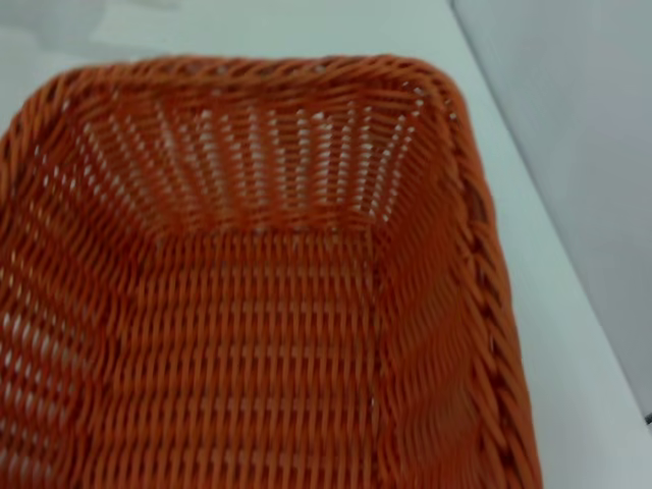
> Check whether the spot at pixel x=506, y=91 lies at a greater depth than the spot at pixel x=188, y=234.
yes
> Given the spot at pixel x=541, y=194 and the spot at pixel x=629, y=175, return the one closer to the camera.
the spot at pixel x=629, y=175
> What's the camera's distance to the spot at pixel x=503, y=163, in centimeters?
41.0 cm
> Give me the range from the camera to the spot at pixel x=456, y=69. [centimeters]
47.0 cm
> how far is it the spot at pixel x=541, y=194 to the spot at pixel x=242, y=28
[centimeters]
25.0 cm
